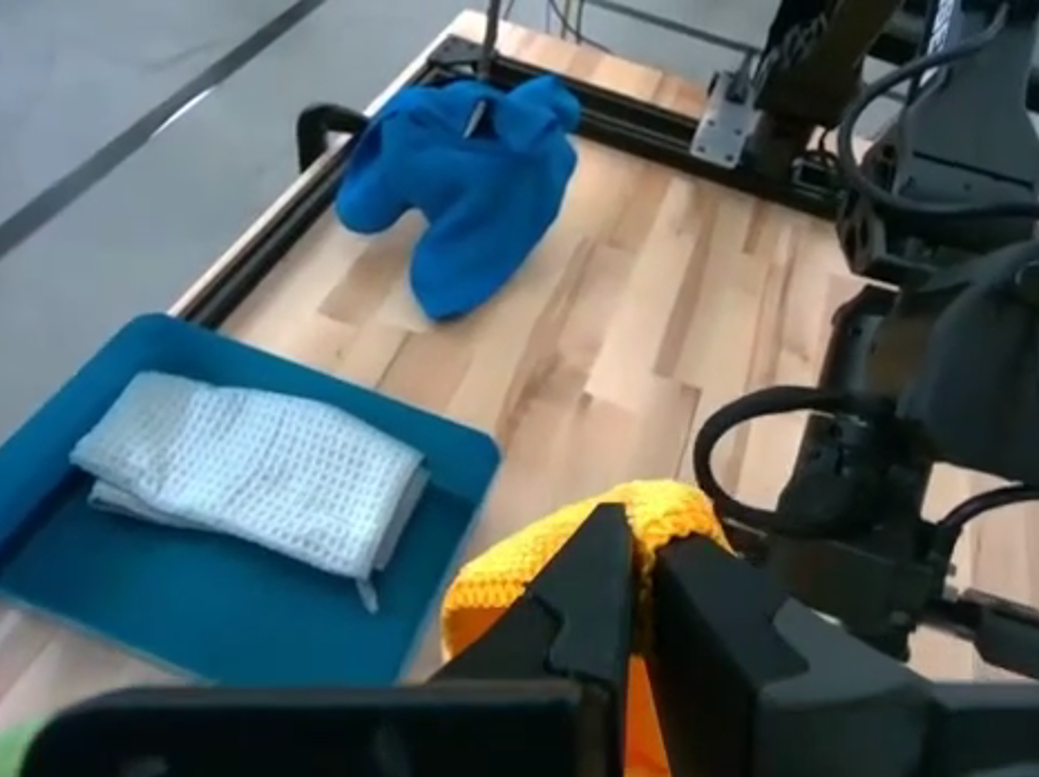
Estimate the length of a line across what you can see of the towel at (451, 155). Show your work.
Real size ≈ 15.4 cm
Edges: (393, 97), (537, 241)
Size in the image = √((537 − 393)² + (241 − 97)²) = 204 px
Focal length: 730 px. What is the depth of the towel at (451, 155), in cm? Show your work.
Distance from the camera = focal length × real size ÷ size in the image = 730 × 15.4 ÷ 204 = 55.1 cm
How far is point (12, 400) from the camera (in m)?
1.393
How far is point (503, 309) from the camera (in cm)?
59.5
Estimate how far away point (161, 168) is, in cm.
182.3
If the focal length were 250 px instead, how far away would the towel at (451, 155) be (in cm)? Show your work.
Distance from the camera = focal length × real size ÷ size in the image = 250 × 15.4 ÷ 204 = 18.9 cm
